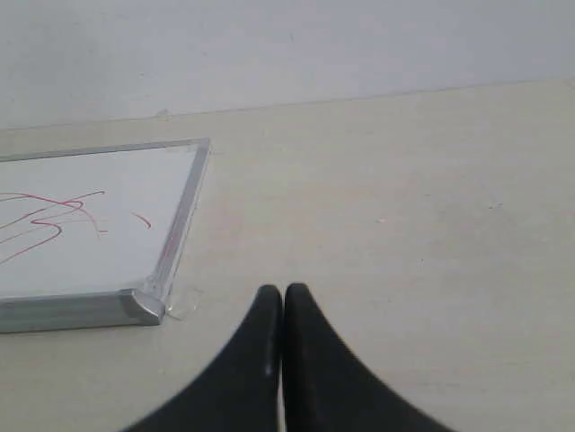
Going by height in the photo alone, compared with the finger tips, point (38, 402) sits lower.
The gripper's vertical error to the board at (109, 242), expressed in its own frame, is 123 millimetres down.
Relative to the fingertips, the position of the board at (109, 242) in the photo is higher.
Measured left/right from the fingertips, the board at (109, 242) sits 171 millimetres left.
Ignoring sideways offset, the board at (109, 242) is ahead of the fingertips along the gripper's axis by 298 millimetres.
